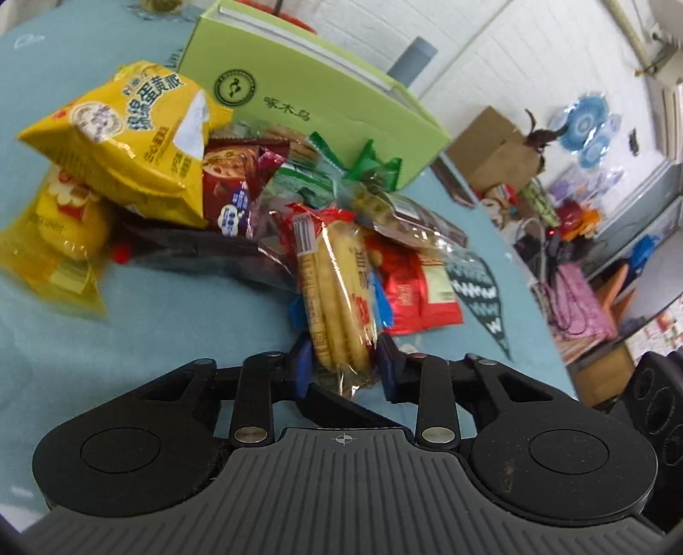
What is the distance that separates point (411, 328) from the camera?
0.697ft

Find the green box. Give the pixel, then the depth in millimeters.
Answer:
(316, 98), 249 millimeters

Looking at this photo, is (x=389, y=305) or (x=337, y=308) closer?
(x=337, y=308)

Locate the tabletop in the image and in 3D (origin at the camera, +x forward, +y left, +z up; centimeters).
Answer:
[149,342], at (12.1, 9.0, -3.4)

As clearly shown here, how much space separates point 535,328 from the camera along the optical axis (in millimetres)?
404

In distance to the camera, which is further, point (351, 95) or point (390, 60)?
point (390, 60)

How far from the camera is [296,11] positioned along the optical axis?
1.605ft

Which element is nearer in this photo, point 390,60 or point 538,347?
point 538,347

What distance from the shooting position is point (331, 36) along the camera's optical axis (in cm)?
60.8

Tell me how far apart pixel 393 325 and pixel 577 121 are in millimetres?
1322

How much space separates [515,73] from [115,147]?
3.483 ft

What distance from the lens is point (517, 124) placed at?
3.047ft

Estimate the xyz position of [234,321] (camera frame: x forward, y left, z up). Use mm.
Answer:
(155, 58, -28)

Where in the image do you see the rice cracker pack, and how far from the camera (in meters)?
[337, 299], 0.140 meters

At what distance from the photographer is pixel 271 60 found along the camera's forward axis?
20.7 centimetres

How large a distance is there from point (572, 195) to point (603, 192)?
1.088 feet

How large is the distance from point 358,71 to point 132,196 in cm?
38.1

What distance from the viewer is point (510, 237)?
79.4cm

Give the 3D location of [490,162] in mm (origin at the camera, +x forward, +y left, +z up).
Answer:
(856, -429, 316)

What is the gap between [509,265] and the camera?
19.09 inches
